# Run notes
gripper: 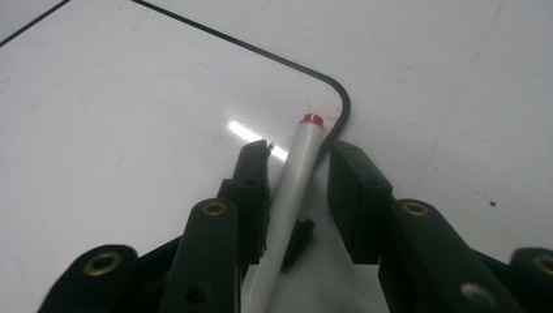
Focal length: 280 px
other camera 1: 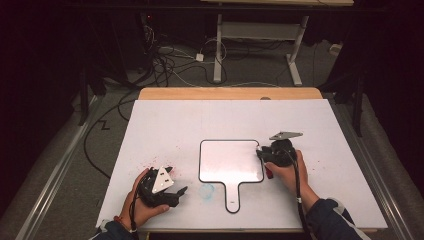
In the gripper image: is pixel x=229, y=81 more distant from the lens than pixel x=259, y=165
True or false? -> true
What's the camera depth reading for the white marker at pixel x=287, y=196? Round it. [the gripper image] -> 9 cm
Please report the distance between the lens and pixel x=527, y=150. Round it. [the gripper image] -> 11 cm
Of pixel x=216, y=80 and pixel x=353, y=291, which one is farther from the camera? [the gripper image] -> pixel x=216, y=80
